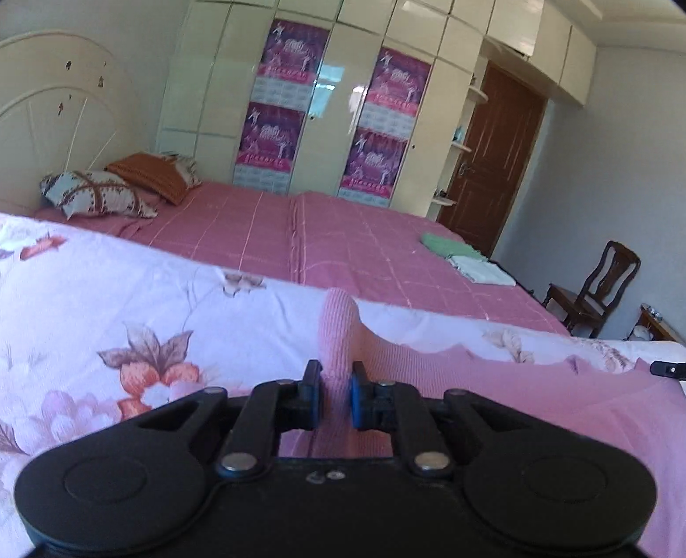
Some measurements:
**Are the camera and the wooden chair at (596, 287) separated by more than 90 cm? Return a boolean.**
True

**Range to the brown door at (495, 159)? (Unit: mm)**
2837 mm

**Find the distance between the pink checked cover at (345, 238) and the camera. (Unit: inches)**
47 in

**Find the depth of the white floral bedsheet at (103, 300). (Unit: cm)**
18 cm

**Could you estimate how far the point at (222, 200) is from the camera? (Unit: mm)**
1417 mm

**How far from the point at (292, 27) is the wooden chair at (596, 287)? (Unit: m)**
2.95 m

